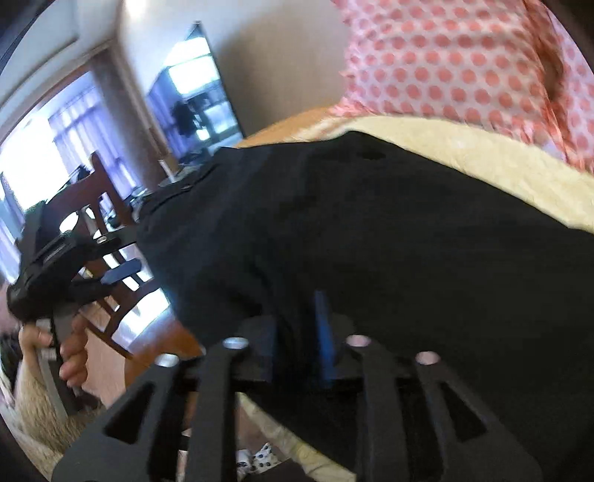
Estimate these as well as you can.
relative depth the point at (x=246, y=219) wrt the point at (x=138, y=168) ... -2431 millimetres
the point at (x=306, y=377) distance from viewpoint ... 98 millimetres
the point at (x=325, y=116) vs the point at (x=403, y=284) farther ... the point at (x=325, y=116)
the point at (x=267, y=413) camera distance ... 88 millimetres
